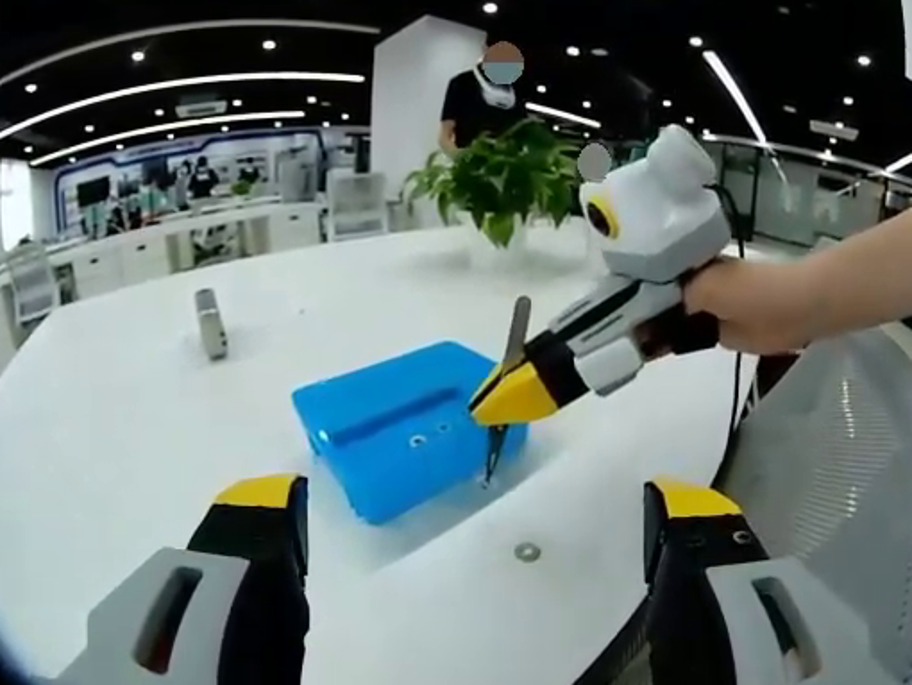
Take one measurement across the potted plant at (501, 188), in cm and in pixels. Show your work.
True size ≈ 32.0 cm
Endpoints: (438, 211), (574, 162)
Size in pixels = √((574 − 438)² + (211 − 162)²) = 145 px
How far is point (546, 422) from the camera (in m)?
0.332
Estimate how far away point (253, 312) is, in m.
0.563
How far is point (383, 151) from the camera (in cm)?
347.2
